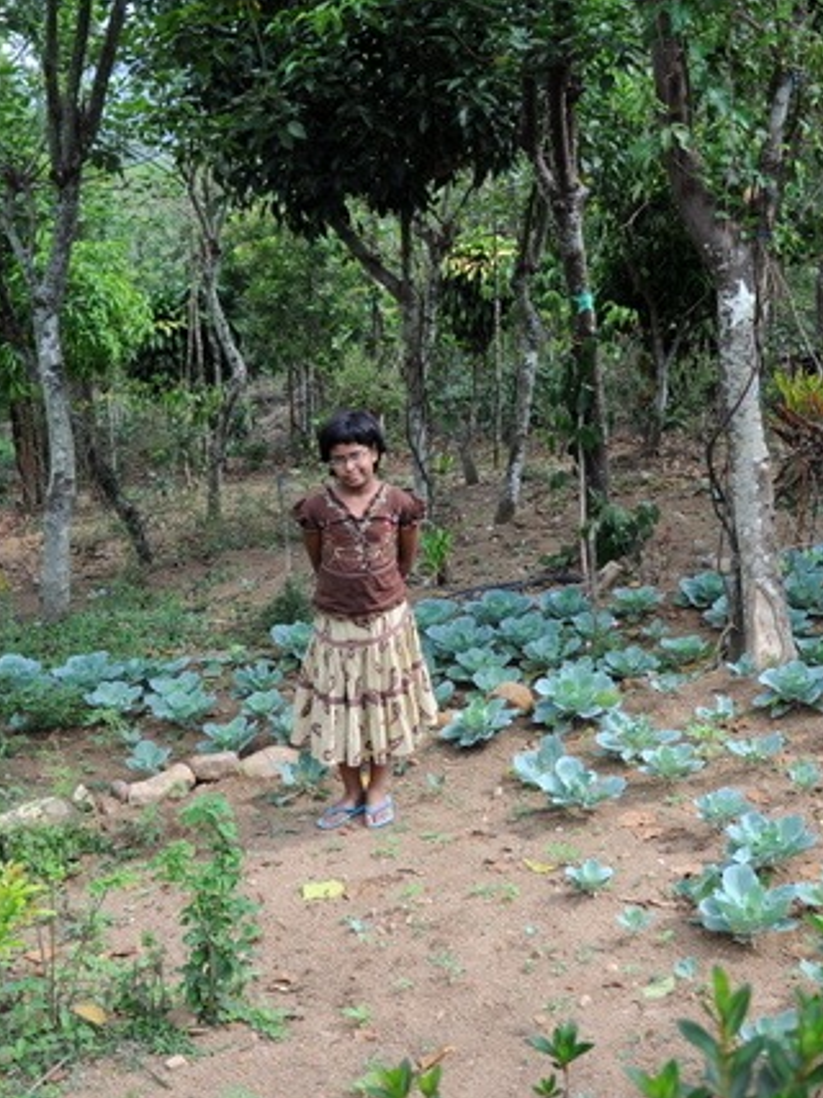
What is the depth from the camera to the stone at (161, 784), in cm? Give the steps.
Edges: (123, 802), (193, 772)
Real span across the line of sight ≈ 29.0 cm
Span in the image = √((193 - 123)² + (802 - 772)²) = 76 px
Focal length ≈ 1290 px
Distance from the camera = focal length · real span / span in the image = 1290 · 29.0 / 76 = 492.2 cm
